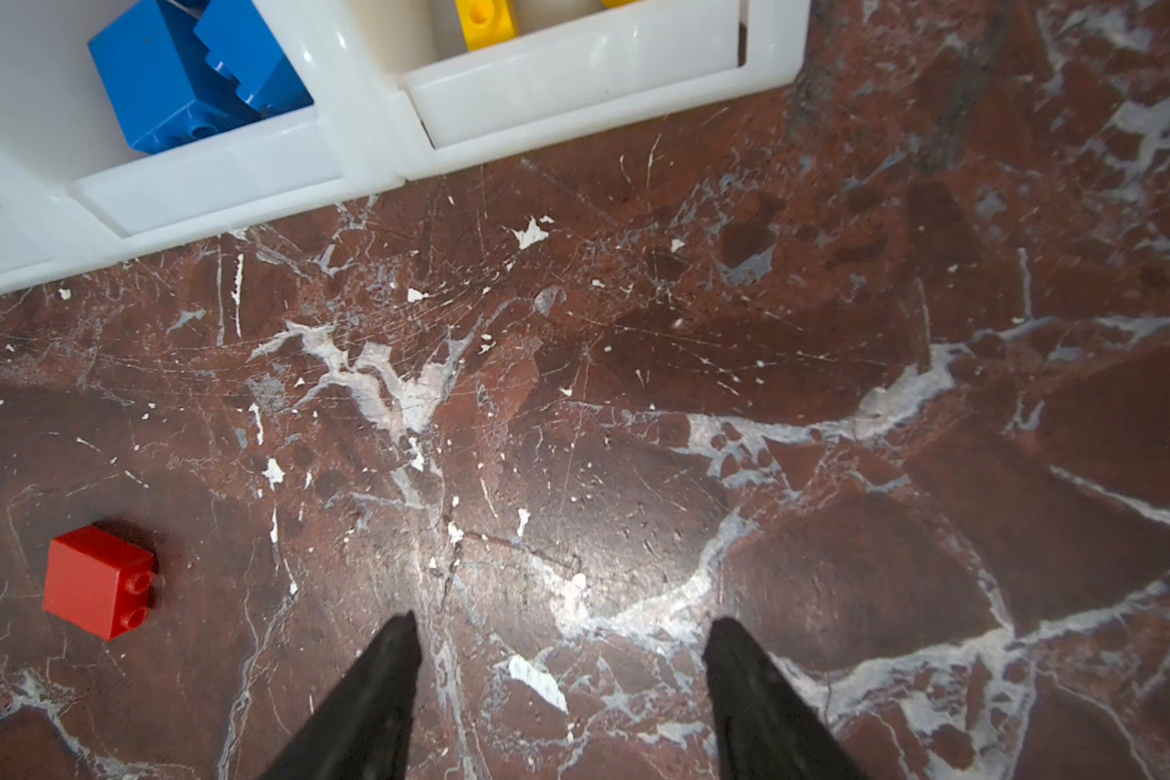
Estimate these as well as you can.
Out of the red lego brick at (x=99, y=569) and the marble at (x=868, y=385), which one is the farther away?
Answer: the red lego brick
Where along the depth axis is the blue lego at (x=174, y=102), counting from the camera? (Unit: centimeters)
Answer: 17.2 centimeters
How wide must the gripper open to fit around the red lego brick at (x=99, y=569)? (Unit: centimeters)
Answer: 4.5 centimeters
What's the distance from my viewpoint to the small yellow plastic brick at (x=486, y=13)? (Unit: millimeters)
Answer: 159 millimeters
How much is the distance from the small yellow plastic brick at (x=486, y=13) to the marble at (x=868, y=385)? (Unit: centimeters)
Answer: 16.4 centimeters
